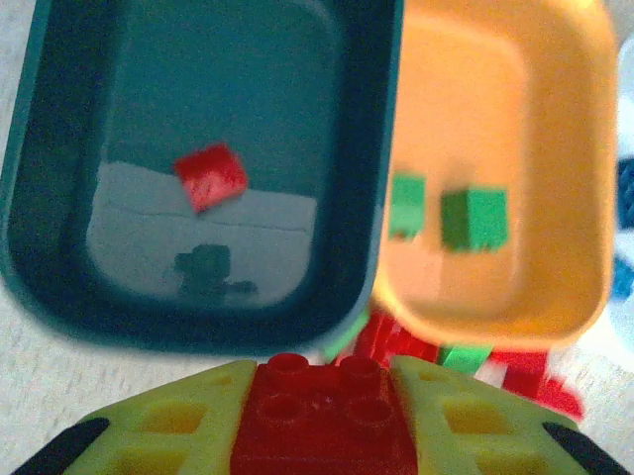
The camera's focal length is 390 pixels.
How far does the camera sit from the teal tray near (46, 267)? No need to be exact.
0.18 m or so.
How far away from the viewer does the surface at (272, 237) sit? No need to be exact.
Looks like 0.25 m.
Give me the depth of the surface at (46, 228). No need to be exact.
About 0.18 m from the camera.
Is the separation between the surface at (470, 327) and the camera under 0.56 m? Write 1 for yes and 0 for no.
1
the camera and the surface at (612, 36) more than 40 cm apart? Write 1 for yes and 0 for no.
0
